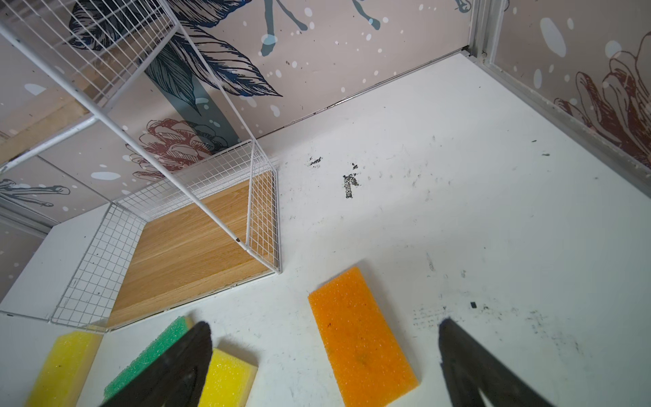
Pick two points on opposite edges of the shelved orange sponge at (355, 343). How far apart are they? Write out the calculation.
Actual span ~ 6.7 cm
Endpoints: (328, 358), (388, 326)
Span in pixels = sqrt((388 - 328)**2 + (358 - 326)**2) = 68 px
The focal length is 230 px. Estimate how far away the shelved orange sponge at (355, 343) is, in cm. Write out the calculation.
Distance = focal length * actual span / span in pixels = 230 * 6.7 / 68 = 22.7 cm
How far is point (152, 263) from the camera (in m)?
0.399
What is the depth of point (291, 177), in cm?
42.3
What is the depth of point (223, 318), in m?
0.310
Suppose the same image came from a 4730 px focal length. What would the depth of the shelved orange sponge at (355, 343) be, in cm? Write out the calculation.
Distance = focal length * actual span / span in pixels = 4730 * 6.7 / 68 = 466.0 cm
